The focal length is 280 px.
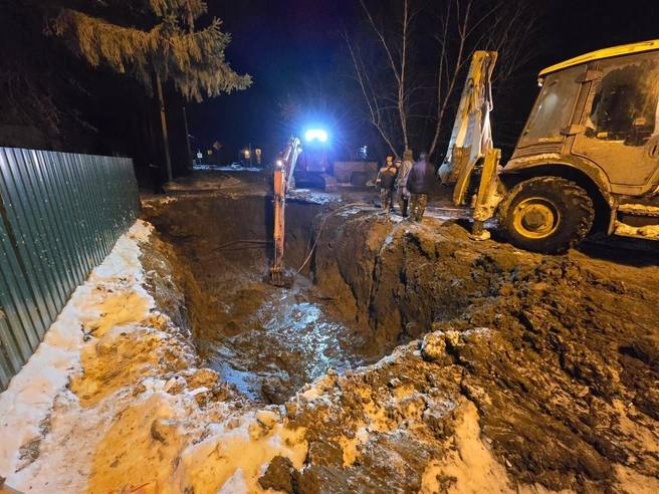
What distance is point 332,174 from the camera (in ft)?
51.3

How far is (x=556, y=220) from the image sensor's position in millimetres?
4312

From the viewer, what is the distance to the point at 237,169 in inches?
611

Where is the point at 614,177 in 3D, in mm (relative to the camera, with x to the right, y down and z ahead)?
(3822, -937, 3781)

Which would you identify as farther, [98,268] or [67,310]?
[98,268]

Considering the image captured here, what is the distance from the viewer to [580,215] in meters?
4.02

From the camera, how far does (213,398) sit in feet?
8.38

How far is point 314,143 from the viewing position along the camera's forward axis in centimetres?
1380

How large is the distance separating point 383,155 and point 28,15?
1533cm

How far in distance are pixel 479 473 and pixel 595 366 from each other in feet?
4.99

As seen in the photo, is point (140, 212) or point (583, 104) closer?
point (583, 104)

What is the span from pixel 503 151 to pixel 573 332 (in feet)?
45.3

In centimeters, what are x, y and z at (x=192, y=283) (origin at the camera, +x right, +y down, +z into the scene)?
(-348, 93, 714)

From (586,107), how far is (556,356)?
3.50 meters

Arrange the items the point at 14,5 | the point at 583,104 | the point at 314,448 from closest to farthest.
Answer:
the point at 314,448, the point at 583,104, the point at 14,5

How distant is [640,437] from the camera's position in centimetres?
214

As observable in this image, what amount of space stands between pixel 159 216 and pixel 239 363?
207 inches

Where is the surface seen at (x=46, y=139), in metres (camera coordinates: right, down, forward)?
(-7.18, -2.74, 7.15)

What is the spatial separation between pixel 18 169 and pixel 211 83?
204 inches

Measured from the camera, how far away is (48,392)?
2293 millimetres

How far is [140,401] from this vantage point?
235cm

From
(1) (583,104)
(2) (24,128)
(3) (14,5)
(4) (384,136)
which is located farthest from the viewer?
(4) (384,136)
